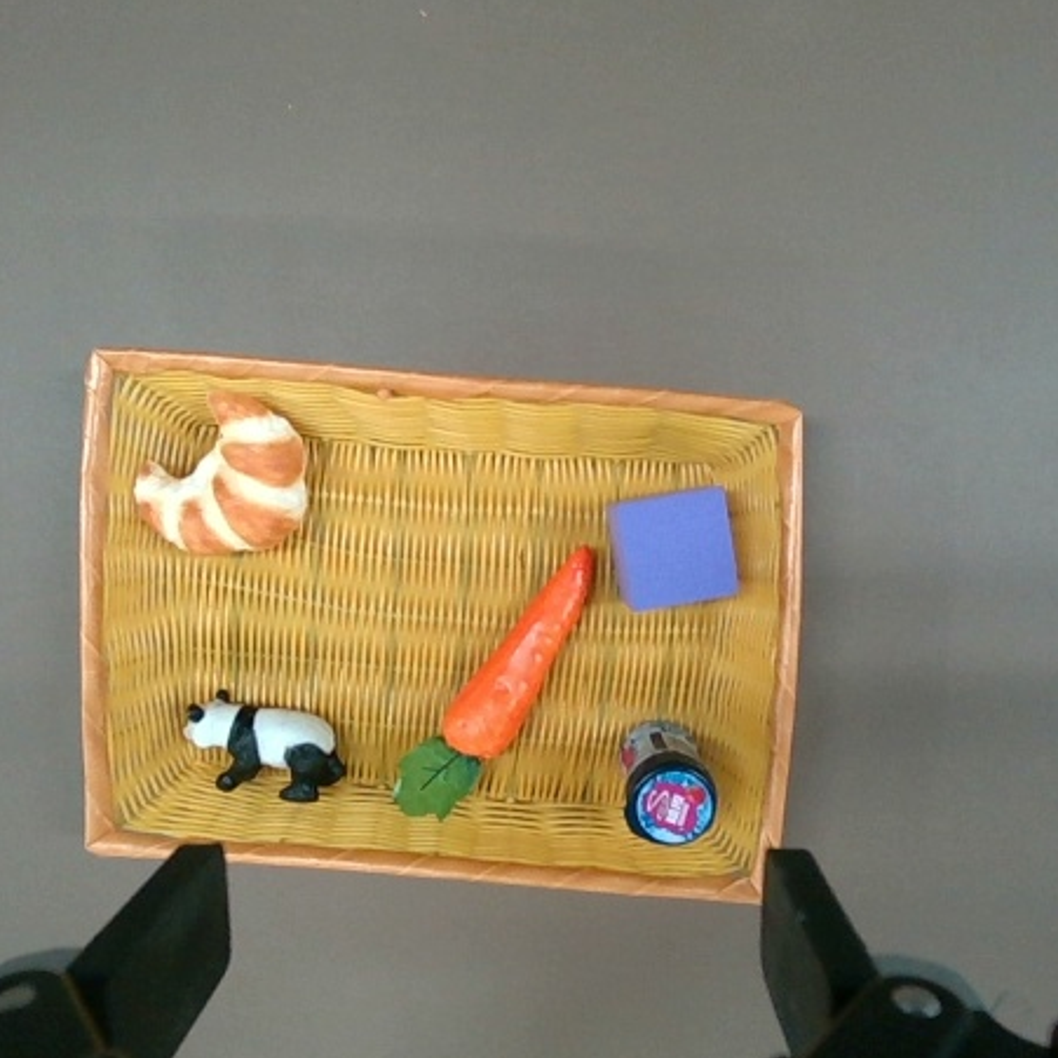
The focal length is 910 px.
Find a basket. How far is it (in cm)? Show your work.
Location: (458, 489)
Opposite edges: (82, 599), (796, 652)
Span in the image = sqrt((796 - 82)^2 + (652 - 599)^2) = 716 px
Actual span ≈ 39.7 cm
Depth = focal length * actual span / span in the image = 910 * 39.7 / 716 = 50.5 cm
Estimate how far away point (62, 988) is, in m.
0.108
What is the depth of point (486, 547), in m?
0.560
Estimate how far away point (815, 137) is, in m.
0.548
